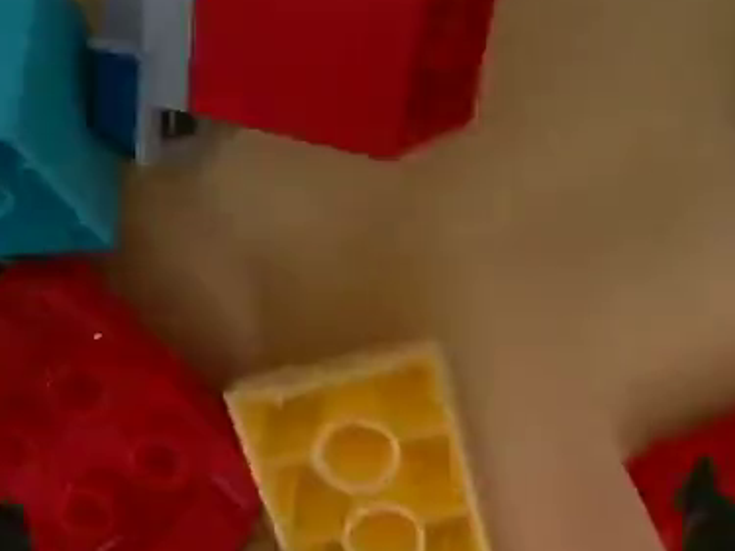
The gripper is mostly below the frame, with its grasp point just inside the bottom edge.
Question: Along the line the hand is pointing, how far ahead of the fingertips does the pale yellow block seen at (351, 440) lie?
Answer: 0.023 metres along the approach axis.

